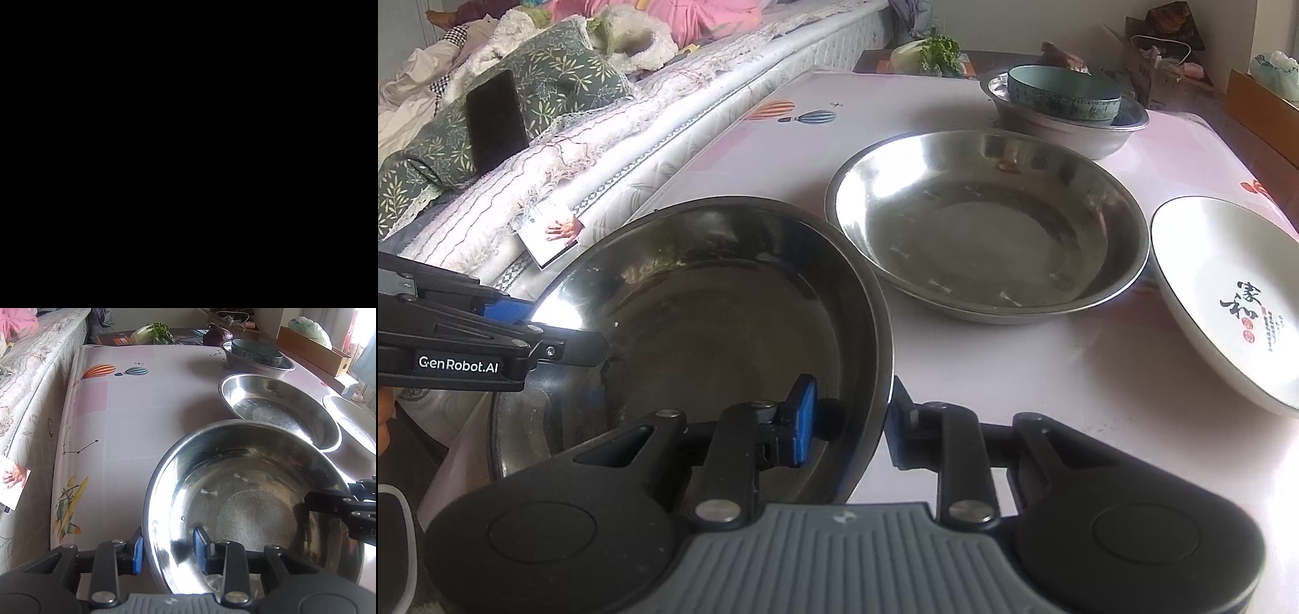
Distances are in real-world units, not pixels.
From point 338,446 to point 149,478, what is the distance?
24.9 centimetres

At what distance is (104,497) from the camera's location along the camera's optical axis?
200 millimetres

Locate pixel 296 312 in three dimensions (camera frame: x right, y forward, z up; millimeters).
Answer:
(839, 1296, 1133)

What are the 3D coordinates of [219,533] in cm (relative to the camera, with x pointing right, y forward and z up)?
(2.5, 17.1, -5.7)

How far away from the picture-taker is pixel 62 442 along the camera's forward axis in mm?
266

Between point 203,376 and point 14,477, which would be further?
point 203,376

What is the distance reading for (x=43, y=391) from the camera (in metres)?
0.42

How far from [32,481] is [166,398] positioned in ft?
0.86

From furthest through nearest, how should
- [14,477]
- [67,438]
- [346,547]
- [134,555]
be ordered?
[67,438] → [14,477] → [346,547] → [134,555]

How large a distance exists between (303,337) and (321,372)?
0.20 metres

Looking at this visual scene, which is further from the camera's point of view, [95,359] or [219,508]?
[95,359]

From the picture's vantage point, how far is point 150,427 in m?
0.28

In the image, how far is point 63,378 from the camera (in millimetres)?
613

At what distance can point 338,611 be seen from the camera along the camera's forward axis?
0.143ft

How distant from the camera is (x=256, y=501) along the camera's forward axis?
19.5 cm

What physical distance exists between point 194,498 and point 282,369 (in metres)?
0.35

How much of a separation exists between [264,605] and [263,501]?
0.494 feet

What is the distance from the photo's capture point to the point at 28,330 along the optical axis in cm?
51.4

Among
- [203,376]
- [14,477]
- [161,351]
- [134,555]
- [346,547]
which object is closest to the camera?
[134,555]

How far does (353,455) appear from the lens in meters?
0.31

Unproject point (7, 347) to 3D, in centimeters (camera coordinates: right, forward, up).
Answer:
(-48.9, 42.0, 33.3)

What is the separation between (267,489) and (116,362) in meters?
0.39
